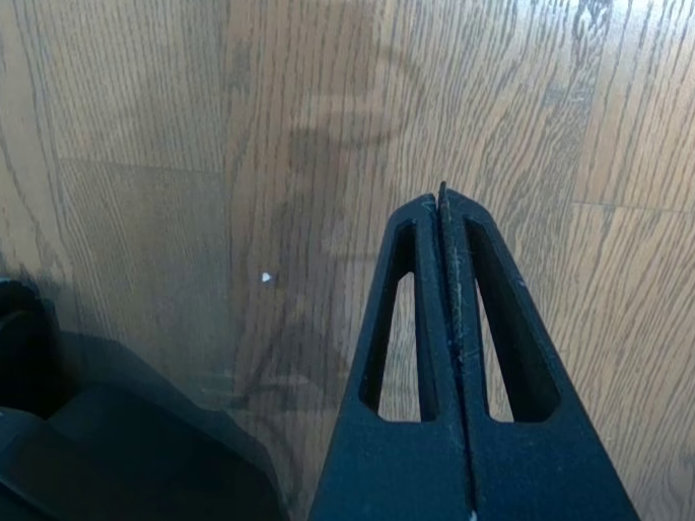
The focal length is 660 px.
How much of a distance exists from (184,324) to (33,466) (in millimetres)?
194

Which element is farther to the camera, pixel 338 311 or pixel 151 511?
pixel 338 311

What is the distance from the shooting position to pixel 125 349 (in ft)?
1.818

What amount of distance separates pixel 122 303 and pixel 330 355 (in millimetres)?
172

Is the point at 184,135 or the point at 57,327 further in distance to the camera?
the point at 57,327

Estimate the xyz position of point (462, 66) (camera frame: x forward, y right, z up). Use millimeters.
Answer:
(419, 74, 127)

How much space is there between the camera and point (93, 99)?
460mm

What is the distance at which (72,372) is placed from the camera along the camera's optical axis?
0.571 metres

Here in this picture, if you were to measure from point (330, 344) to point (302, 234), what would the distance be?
0.096 m

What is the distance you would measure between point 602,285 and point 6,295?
439 mm

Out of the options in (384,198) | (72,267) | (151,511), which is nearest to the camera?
(151,511)

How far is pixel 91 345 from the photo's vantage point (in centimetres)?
55.6

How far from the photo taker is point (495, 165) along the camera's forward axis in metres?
0.445

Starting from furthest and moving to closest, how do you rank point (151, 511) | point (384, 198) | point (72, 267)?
1. point (72, 267)
2. point (384, 198)
3. point (151, 511)

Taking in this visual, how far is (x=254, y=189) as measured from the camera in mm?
475

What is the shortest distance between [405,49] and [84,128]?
0.234 metres

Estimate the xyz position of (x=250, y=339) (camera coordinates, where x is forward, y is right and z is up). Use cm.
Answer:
(53.4, -7.9, -6.3)

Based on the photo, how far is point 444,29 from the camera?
0.410 metres

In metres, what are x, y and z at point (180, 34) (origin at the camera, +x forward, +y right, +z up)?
(0.433, -0.111, 0.150)

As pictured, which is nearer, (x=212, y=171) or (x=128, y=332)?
(x=212, y=171)

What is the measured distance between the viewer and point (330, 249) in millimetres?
489

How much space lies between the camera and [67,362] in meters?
0.566

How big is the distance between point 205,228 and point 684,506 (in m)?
0.475
